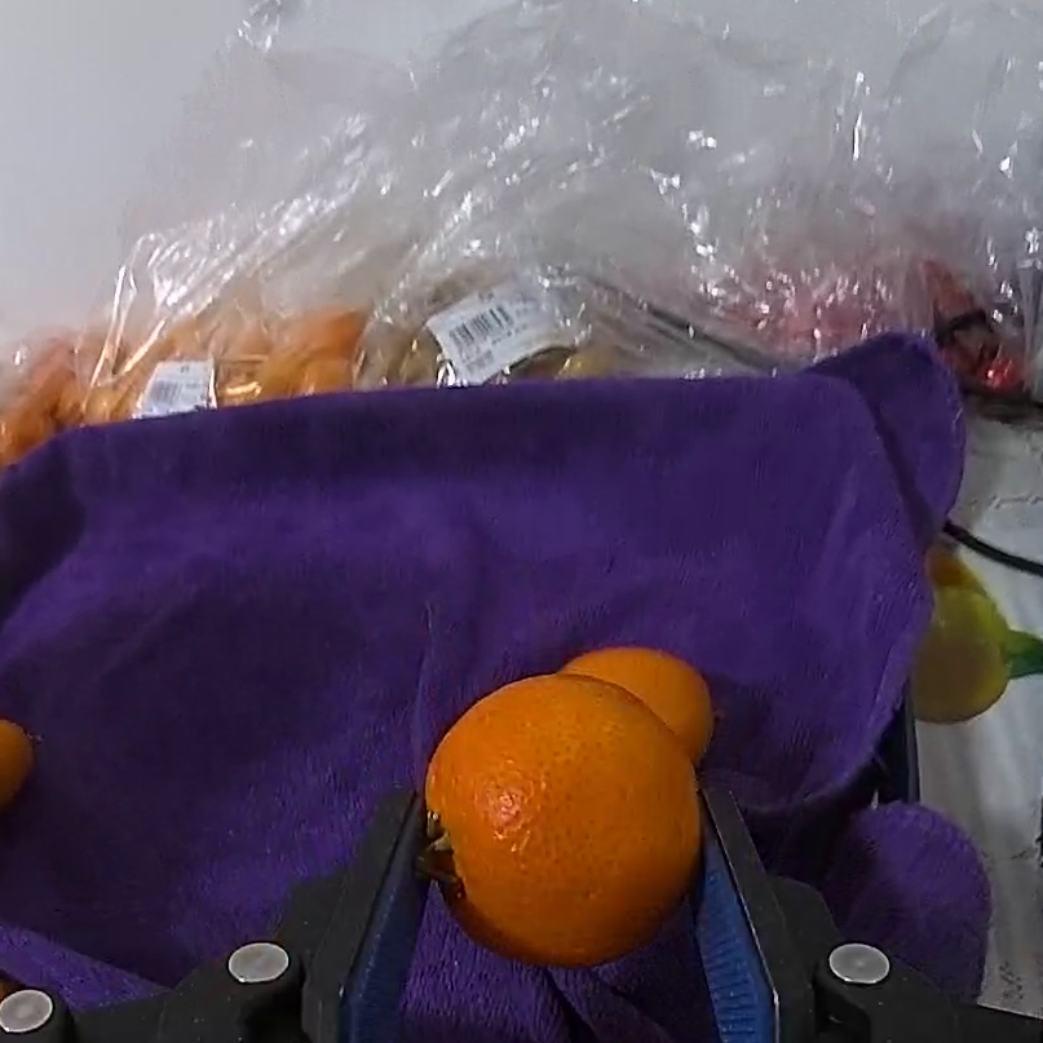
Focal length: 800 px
(1) How wide does the hand have to open to take the large orange @ (560, 794)? Use a full sentence.
Solution: The large orange @ (560, 794) has a width of 1.4 in.
(2) which is nearer, the towel @ (237, 624) or the large orange @ (560, 794)
Use a full sentence.
Solution: Between the towel @ (237, 624) and the large orange @ (560, 794), the one more in the foreground is the large orange.
